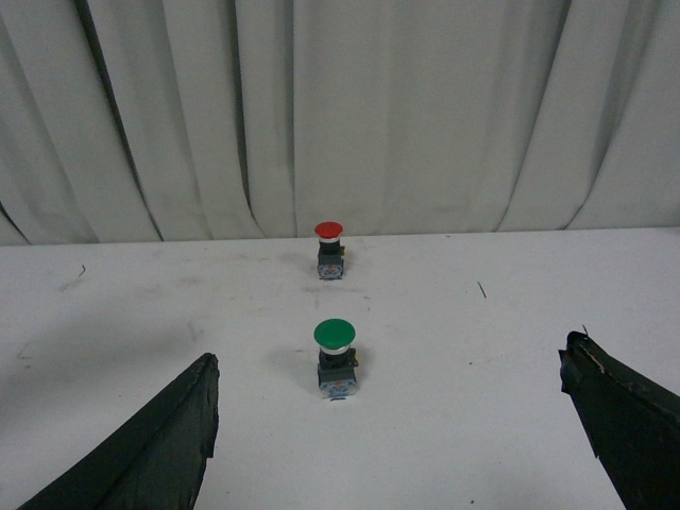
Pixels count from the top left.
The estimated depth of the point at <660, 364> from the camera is 17.6 inches.
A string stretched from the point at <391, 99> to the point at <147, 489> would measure 22.5 inches.
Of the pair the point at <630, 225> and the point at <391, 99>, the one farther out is the point at <630, 225>.
